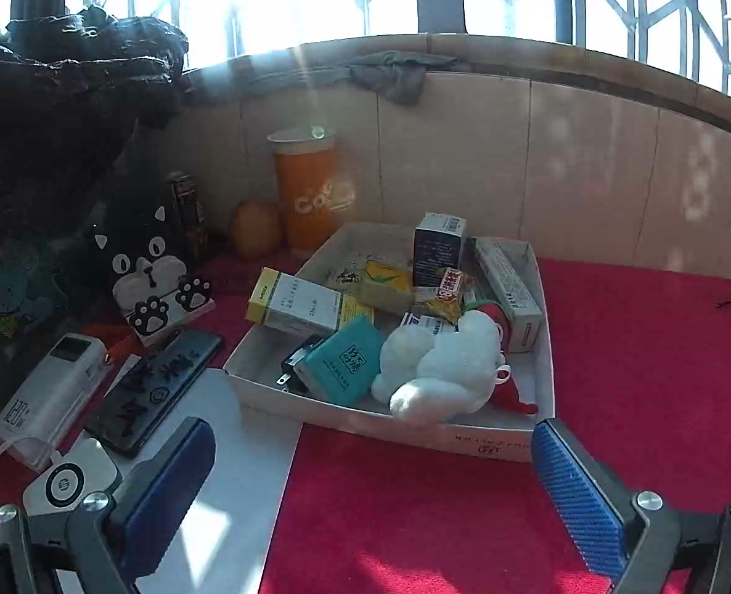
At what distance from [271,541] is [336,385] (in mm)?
125

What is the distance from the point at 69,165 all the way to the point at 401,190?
0.42m

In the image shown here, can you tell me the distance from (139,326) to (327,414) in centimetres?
23.9

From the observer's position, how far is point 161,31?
1.259ft

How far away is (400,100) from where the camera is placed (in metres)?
0.43

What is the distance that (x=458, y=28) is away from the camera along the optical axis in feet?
1.53

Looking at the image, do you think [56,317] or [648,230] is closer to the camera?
[56,317]

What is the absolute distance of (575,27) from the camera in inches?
17.79

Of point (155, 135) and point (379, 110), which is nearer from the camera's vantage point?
point (379, 110)

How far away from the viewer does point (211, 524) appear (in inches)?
8.34

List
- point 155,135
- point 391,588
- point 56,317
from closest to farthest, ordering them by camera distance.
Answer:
point 391,588
point 56,317
point 155,135

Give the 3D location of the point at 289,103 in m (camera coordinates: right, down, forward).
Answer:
(-0.105, -0.265, 0.466)

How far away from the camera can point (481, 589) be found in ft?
0.56

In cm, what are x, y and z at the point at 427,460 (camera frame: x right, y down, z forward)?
(4.5, 11.9, 25.6)

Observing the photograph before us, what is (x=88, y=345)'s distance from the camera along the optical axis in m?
0.30

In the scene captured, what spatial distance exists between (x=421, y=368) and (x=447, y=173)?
12.49 inches

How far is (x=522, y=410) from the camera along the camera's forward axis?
0.27 meters

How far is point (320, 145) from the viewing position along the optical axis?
43.1 centimetres

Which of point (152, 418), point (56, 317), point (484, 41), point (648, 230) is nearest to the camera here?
point (152, 418)

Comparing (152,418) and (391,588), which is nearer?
(391,588)

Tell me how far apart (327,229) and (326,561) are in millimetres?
405

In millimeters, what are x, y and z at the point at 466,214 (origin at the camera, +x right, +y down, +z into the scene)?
(141, -116, 508)

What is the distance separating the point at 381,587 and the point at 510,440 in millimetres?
128
